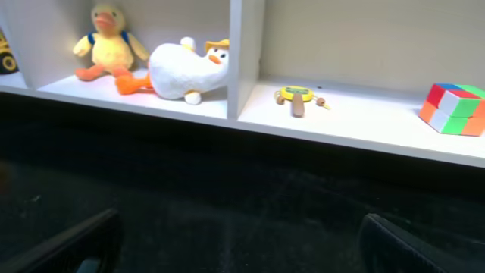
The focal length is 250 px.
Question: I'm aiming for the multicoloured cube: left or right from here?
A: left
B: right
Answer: B

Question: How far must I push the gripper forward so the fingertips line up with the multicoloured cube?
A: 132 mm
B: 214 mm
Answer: B

